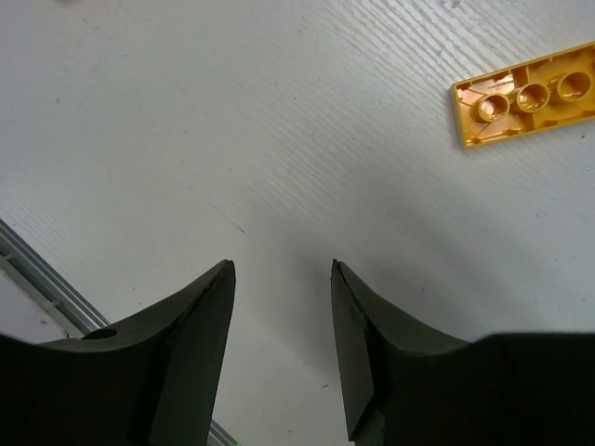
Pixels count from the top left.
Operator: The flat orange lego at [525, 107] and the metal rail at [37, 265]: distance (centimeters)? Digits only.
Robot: 38.7
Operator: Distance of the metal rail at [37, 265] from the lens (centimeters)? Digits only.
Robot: 32.6
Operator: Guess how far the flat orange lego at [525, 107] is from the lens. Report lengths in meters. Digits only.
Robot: 0.167
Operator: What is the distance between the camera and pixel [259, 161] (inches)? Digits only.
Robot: 9.2
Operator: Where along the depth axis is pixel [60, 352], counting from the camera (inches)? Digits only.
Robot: 1.6
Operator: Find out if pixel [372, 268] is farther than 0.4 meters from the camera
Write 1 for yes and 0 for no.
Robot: 0
